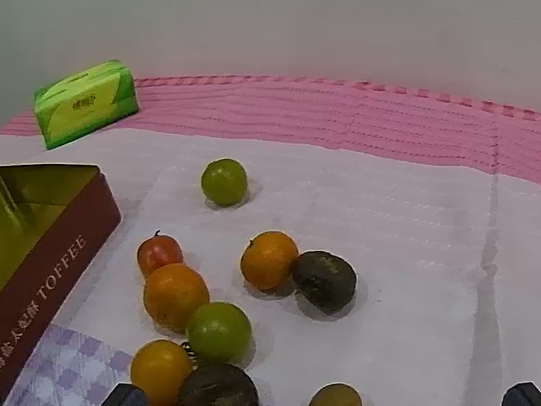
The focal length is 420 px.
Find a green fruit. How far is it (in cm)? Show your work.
Location: (224, 180)
Edges: (219, 159), (228, 205)
Size in the image = √((228 - 219)² + (205 - 159)²) = 47 px
Physical size ≈ 3.6 cm
Distance = focal length · physical size / size in the image = 420 · 3.6 / 47 = 32.2 cm
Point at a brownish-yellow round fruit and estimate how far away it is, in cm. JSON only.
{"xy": [159, 366], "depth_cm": 18.8}
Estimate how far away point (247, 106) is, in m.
0.44
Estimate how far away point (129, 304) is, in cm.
25.6
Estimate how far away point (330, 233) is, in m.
0.29
